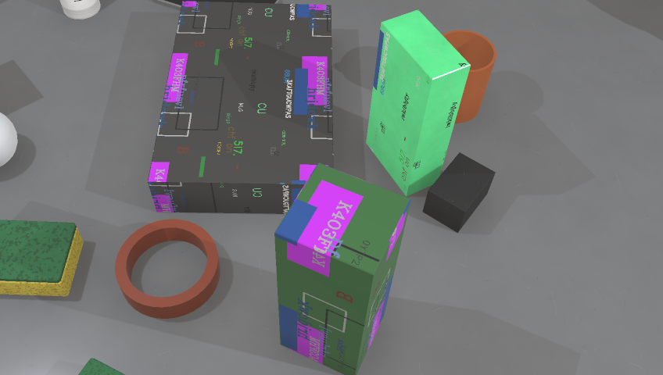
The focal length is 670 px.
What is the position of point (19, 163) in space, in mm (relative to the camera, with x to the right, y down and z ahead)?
(-339, -26, 728)

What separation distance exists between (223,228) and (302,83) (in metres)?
0.183

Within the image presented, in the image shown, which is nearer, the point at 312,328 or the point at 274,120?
the point at 312,328

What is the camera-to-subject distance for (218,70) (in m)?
0.748

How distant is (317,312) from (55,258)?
0.266 m

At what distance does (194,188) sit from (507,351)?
0.338 m

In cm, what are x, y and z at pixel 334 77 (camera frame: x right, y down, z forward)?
(0.3, -13.5, 82.6)

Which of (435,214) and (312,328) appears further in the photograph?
(435,214)

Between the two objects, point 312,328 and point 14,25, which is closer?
point 312,328

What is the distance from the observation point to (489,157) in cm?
76.0

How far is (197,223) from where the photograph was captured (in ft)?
2.270

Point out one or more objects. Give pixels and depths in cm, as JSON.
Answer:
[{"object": "box", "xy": [458, 192], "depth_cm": 67.8}]

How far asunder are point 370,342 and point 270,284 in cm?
11.4

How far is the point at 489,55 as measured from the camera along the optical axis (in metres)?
0.756

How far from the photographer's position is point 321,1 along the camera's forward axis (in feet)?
2.990

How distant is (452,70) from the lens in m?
0.588

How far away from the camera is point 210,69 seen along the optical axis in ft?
2.455

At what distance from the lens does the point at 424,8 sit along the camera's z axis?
0.912 metres
